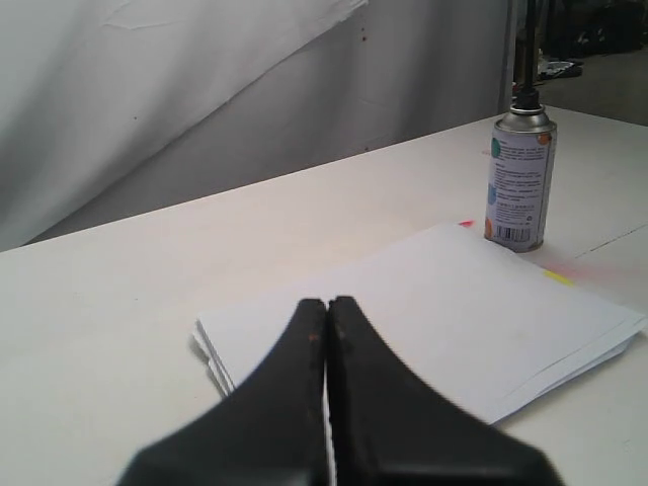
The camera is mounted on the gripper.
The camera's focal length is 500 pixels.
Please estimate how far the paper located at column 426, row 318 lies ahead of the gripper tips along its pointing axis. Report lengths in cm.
Roughly 27.5 centimetres ahead of the tips.

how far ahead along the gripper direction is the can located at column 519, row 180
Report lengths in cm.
Close to 37.9 centimetres.

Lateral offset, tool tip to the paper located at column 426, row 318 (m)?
0.089 metres to the right, approximately.

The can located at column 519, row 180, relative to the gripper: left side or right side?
Pretty sure it's right.

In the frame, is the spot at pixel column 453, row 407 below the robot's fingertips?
Yes.

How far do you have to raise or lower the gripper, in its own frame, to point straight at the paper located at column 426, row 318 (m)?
Go 0.160 metres down.

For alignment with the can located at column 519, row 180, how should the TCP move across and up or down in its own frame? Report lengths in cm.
Move the gripper 19.4 centimetres to the right and 6.6 centimetres down.

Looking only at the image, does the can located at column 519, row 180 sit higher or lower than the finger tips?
In the image, the can located at column 519, row 180 appears higher than the finger tips.

